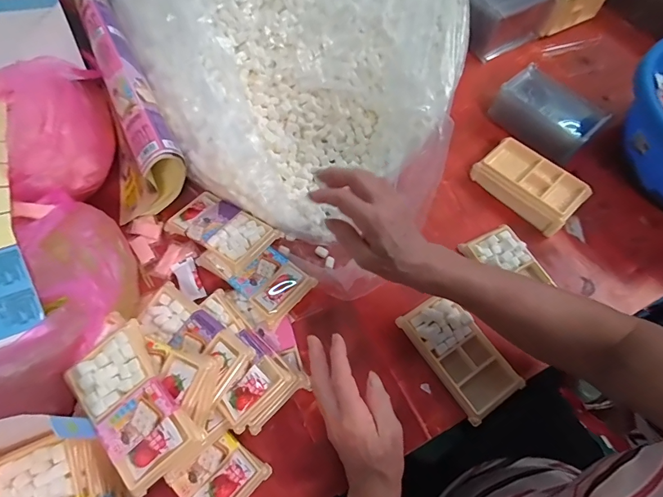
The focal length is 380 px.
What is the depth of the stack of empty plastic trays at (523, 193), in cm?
53.7
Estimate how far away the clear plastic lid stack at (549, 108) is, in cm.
59.2
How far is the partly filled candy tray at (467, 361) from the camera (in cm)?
44.7
